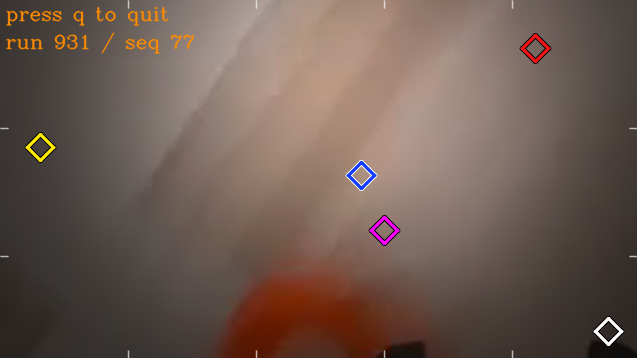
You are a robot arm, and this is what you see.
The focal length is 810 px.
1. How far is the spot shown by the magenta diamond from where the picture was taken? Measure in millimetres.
Approx. 140 millimeters.
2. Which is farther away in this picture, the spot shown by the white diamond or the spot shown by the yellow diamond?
The spot shown by the yellow diamond.
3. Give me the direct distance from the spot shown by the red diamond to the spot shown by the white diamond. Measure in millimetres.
Approx. 49 millimeters.
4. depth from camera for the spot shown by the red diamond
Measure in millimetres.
Approx. 131 millimeters.
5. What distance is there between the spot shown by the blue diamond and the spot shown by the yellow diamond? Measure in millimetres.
Approx. 60 millimeters.
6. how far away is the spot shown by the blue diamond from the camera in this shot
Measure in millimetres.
Approx. 141 millimeters.
